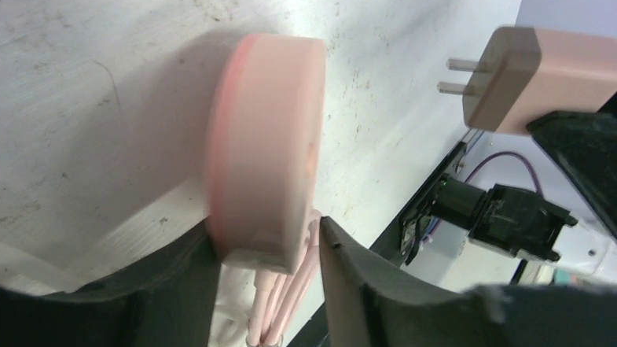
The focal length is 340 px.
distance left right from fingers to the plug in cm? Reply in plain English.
Estimate: 10.6 centimeters to the right.
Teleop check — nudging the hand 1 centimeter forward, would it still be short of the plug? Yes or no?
Yes.
